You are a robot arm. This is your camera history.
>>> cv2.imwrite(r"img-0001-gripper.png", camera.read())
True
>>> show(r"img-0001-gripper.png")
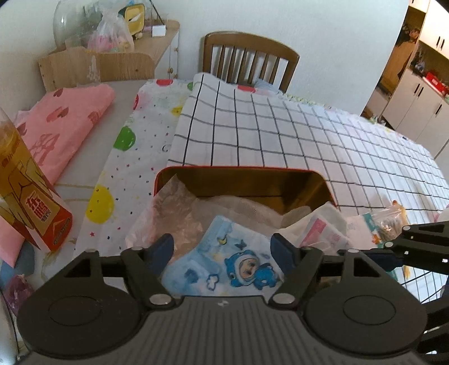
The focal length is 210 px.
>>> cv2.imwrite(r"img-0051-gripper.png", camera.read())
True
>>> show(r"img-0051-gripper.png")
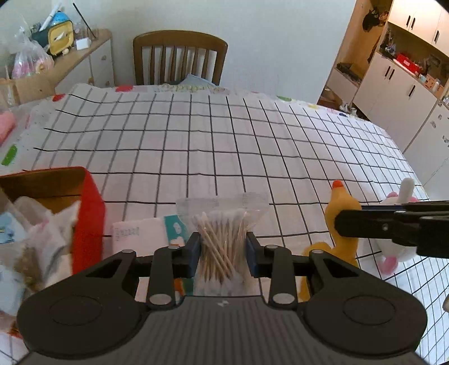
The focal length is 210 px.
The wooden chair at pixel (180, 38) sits 30.3 inches from the camera.
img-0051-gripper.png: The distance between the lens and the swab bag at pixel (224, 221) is 6.3 inches.
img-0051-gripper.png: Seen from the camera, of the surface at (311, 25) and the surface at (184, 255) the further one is the surface at (311, 25).
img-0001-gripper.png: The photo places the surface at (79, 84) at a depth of 15.1 inches.
